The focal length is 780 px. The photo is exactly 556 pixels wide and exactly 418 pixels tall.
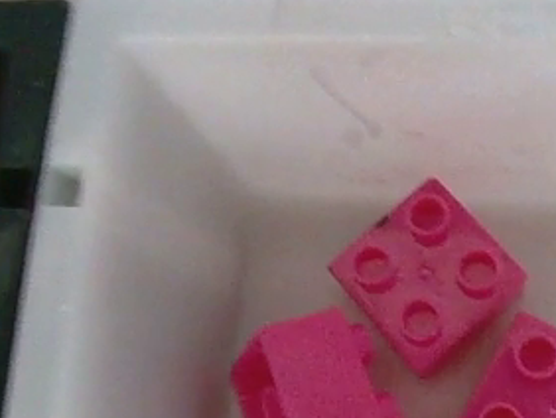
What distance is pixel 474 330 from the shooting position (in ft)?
0.55

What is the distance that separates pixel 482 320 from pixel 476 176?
0.104 feet

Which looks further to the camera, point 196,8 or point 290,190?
point 290,190

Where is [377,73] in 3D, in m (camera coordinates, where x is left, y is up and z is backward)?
(-0.017, 0.022, -0.131)

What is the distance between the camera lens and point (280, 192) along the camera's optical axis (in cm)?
19.3

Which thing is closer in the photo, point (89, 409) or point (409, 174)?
point (89, 409)

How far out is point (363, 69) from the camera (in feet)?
0.43

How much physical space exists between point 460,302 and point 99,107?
0.08 metres

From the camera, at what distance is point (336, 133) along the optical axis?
0.16 m

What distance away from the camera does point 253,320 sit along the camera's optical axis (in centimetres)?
19.4

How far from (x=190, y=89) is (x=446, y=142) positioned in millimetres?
51

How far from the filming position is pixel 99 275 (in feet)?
0.42

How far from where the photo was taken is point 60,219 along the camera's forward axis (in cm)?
12.7

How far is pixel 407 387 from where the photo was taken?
0.18 meters

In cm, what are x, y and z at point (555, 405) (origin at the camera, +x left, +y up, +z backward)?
(-5.6, -4.0, -15.1)

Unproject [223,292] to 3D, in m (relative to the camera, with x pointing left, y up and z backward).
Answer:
(0.013, -0.020, -0.185)

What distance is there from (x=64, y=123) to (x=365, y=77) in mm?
51

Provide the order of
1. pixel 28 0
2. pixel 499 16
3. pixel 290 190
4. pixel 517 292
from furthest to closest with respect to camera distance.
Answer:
pixel 290 190
pixel 517 292
pixel 28 0
pixel 499 16

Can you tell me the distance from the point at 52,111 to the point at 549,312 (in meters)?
0.12

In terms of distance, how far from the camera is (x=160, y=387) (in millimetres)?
151

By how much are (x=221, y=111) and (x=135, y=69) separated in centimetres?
2.2

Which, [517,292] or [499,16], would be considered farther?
[517,292]

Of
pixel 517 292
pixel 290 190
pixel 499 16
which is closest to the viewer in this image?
pixel 499 16
